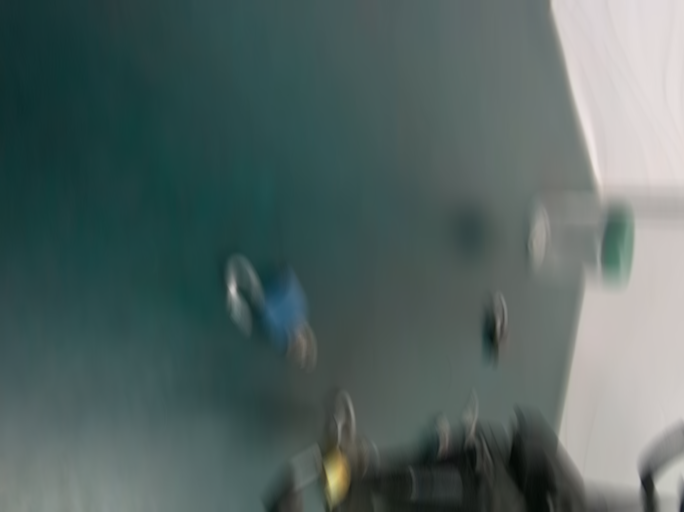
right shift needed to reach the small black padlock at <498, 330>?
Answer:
yes
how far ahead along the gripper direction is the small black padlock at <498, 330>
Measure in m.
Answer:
0.338
